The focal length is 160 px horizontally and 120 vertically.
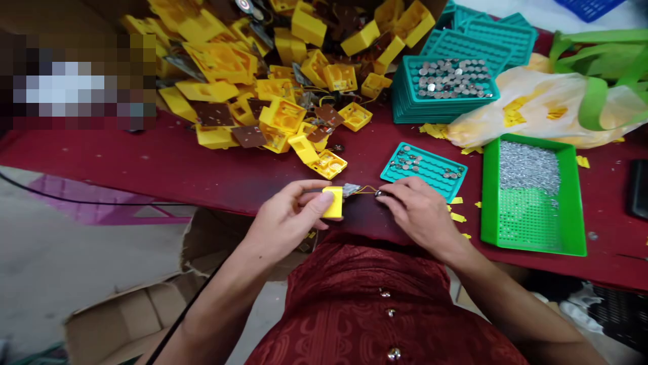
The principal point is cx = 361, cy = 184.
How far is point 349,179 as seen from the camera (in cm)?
26.3

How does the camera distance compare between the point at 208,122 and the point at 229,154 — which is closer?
the point at 208,122

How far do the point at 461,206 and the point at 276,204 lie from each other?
0.278m

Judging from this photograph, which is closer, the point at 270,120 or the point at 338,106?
the point at 270,120

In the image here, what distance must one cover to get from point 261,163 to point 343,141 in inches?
5.50

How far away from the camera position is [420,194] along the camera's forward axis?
0.183 m

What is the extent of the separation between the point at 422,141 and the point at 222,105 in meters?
0.300

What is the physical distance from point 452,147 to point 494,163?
0.076 metres

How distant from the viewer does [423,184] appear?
7.91 inches

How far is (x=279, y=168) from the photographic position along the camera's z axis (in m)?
0.256

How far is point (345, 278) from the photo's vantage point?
25.0 cm

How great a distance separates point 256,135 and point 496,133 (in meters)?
0.355

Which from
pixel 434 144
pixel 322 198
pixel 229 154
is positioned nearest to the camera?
pixel 322 198

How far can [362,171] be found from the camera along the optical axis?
268mm

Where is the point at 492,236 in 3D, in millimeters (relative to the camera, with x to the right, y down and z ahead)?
(192, 101, 239)

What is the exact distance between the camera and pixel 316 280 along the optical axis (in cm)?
26.7

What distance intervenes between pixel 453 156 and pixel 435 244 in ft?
0.691

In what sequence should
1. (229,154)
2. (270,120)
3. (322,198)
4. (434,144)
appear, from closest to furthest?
1. (322,198)
2. (270,120)
3. (229,154)
4. (434,144)

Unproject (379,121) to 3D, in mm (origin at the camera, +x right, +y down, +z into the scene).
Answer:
(32, -147, 288)

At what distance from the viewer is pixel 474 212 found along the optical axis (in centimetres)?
27.5

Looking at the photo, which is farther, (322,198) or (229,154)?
(229,154)

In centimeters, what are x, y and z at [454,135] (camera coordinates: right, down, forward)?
(16.4, -11.4, 28.9)

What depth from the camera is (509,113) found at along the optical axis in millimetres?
320
